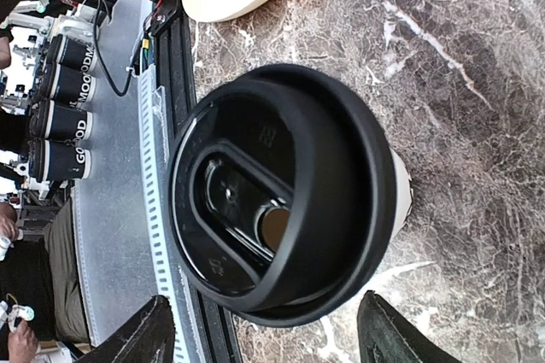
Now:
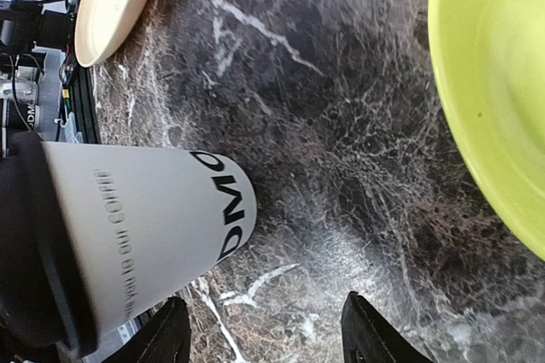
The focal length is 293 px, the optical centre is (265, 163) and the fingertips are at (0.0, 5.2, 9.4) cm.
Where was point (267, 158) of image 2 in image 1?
[428, 164]
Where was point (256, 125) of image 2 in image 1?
[422, 133]
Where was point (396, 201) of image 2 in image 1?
[527, 222]
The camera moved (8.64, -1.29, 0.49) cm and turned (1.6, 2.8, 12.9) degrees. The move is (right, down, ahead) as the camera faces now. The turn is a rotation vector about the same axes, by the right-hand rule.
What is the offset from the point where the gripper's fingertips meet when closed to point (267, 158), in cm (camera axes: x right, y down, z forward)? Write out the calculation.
In image 1: (428, 164)
Lens distortion: too large to triangulate
Depth ≈ 15.6 cm
Right of the camera = (x - centre x) · depth / focal length = (267 - 265) · 15.6 / 293 = 0.1 cm
Down from the camera = (y - centre y) · depth / focal length = (158 - 163) · 15.6 / 293 = -0.3 cm
From the fingertips = (right, down, depth) - fingertips = (0.1, -0.3, 15.6) - (0.0, 5.2, 9.4) = (0.1, -5.5, 6.2) cm
Between the fingers? no
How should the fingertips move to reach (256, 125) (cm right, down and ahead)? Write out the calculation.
In image 1: (422, 133)
Lens distortion: too large to triangulate
Depth ≈ 16.0 cm
Right of the camera = (x - centre x) · depth / focal length = (256 - 265) · 16.0 / 293 = -0.5 cm
Down from the camera = (y - centre y) · depth / focal length = (125 - 163) · 16.0 / 293 = -2.1 cm
From the fingertips = (right, down, depth) - fingertips = (-0.5, -2.1, 16.0) - (0.0, 5.2, 9.4) = (-0.5, -7.3, 6.6) cm
Between the fingers? no
